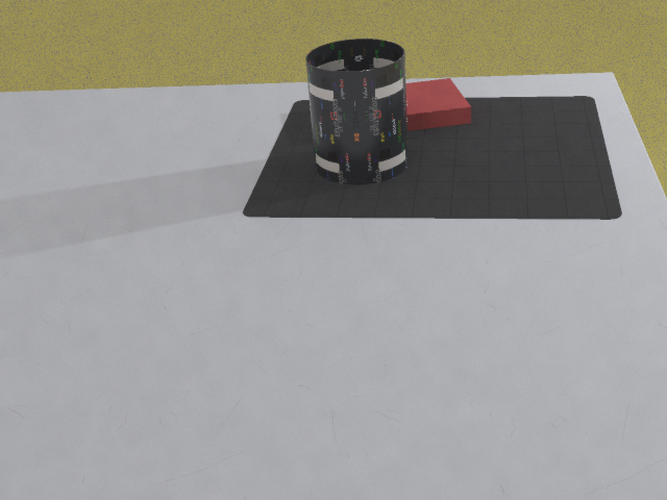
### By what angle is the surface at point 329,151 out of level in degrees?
90

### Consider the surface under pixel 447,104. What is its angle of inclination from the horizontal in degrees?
2

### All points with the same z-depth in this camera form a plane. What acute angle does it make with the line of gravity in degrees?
30

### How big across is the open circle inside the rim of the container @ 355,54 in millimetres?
108

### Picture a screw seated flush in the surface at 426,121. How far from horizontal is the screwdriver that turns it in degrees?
0

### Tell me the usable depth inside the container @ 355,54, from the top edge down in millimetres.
128

